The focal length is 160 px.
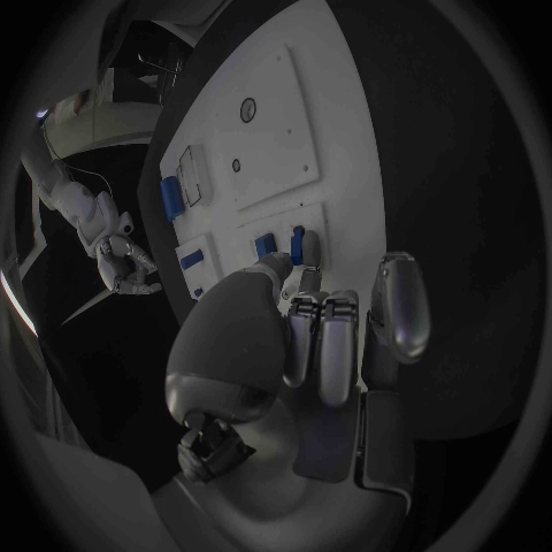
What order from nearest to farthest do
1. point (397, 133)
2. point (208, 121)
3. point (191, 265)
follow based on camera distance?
1. point (397, 133)
2. point (208, 121)
3. point (191, 265)

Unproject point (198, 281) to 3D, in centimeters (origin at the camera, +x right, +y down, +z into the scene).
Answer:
(-16.0, 0.5, 28.5)

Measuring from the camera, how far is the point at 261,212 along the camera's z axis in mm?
168

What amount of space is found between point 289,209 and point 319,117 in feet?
0.247

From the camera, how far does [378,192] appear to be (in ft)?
0.333

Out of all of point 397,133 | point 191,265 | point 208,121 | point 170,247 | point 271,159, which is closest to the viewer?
point 397,133

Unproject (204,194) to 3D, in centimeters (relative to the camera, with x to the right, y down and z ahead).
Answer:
(-10.3, -9.1, 18.9)

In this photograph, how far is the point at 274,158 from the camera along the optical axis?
12.9cm

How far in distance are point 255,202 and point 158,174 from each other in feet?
1.160

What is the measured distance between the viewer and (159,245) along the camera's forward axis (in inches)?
16.89

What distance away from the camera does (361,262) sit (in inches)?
5.09

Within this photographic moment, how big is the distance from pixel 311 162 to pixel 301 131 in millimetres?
23

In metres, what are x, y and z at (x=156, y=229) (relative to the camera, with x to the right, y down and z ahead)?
(-0.391, -0.124, 0.401)

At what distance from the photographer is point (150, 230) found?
450 millimetres

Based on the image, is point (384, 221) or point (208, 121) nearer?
point (384, 221)

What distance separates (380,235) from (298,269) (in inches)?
3.28

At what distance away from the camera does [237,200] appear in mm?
170

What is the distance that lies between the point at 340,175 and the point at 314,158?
2.5 centimetres

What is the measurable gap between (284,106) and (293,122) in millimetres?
16

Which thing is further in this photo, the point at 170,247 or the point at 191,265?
the point at 170,247

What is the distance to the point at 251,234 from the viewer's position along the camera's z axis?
176 mm

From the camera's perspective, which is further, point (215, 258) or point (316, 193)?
point (215, 258)

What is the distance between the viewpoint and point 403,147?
0.268 ft
